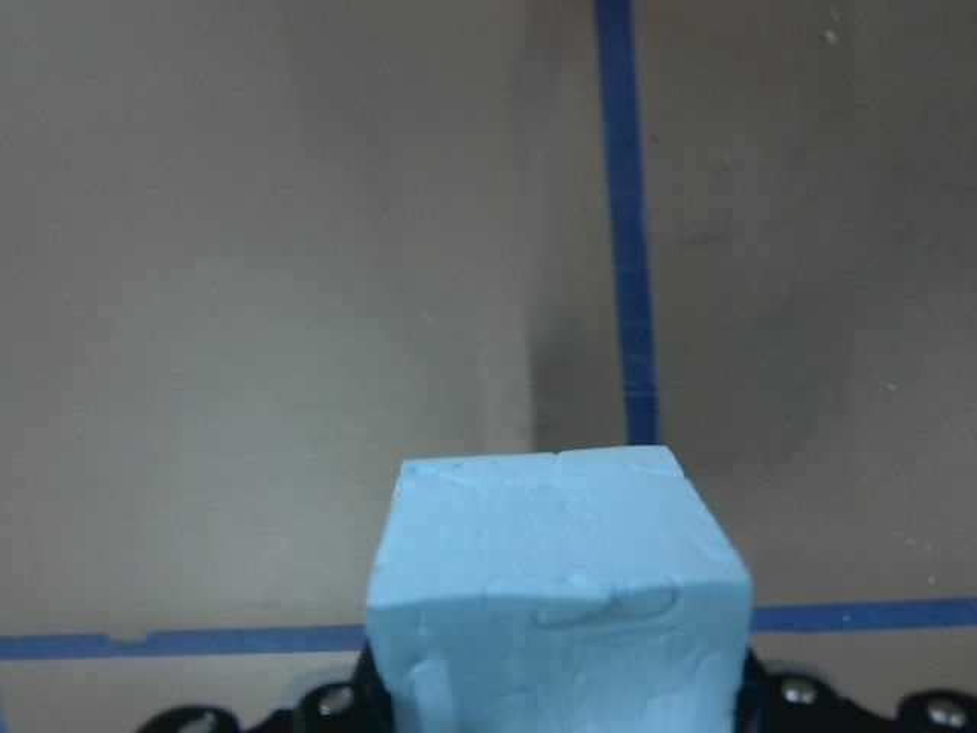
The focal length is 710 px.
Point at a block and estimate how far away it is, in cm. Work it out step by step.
Pixel: (557, 591)
Edge pixels: (368, 589), (751, 589)
Size in pixels = 751 - 368 = 383 px
True size ≈ 6.0 cm
Depth = focal length · true size / size in pixels = 710 · 6.0 / 383 = 11.1 cm
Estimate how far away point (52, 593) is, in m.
0.245
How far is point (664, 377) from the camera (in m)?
0.210
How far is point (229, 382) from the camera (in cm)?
22.3
